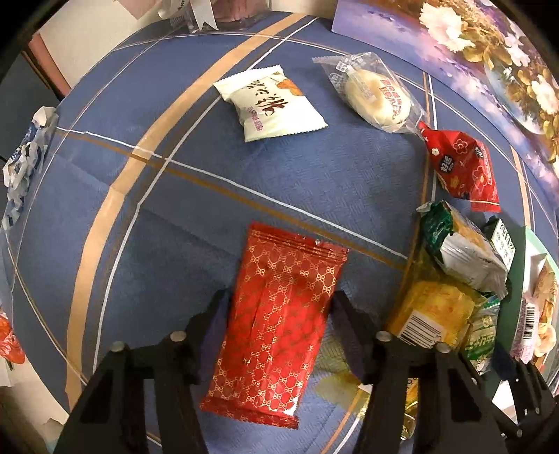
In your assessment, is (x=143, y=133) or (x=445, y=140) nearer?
(x=445, y=140)

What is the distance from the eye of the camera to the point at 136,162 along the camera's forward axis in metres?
0.143

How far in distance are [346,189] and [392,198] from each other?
0.037 metres

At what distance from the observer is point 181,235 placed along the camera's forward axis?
0.426ft

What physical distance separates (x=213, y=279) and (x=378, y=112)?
15.6 centimetres

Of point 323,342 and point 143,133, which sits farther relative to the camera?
point 143,133

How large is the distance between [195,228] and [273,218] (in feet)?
0.166

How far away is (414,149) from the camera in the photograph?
0.485 ft

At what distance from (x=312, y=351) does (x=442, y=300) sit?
79 millimetres

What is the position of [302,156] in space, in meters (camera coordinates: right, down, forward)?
(0.016, -0.059, 0.143)

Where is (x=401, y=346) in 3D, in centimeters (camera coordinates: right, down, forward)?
(4.9, 4.2, 6.7)

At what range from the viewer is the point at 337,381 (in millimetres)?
110

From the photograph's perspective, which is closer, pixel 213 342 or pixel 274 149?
pixel 213 342

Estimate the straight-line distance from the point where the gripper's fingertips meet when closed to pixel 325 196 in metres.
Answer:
0.070

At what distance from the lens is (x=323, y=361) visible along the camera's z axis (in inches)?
4.49

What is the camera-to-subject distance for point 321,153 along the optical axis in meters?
0.144

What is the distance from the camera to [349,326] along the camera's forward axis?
0.085 m

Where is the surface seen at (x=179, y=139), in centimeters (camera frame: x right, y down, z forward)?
(-8.0, -8.1, 14.7)

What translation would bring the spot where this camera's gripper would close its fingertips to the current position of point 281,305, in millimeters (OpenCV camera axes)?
(2, 1, -18)

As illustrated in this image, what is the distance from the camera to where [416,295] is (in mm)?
102

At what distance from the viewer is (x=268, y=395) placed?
9.8 cm

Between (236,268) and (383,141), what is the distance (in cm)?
14.9

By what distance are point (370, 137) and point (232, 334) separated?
0.172 m

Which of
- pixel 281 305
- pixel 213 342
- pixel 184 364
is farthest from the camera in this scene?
pixel 281 305

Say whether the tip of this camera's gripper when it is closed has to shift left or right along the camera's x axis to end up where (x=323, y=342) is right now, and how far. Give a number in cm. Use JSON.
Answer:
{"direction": "right", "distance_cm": 2.7}

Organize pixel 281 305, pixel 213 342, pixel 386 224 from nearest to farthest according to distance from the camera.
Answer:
pixel 213 342, pixel 281 305, pixel 386 224

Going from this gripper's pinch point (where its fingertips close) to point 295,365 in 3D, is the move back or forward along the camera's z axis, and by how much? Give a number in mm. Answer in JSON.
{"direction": "back", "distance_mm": 26}
